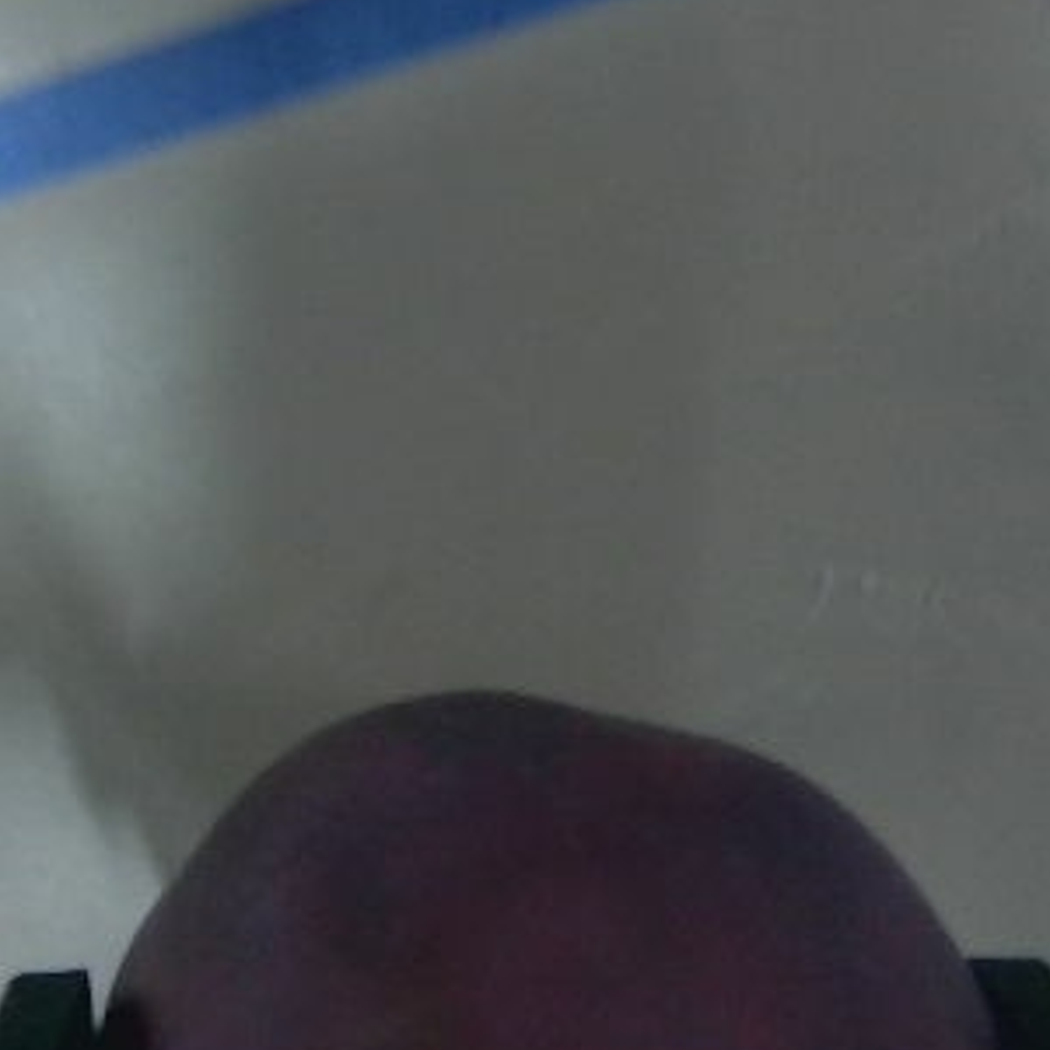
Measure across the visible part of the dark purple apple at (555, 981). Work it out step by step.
Real span ~ 7.5 cm
Opposite edges: (120, 981), (971, 981)
Span in pixels = 971 - 120 = 851 px
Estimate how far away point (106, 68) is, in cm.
16.2
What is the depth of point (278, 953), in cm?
13.4
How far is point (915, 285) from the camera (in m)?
0.172
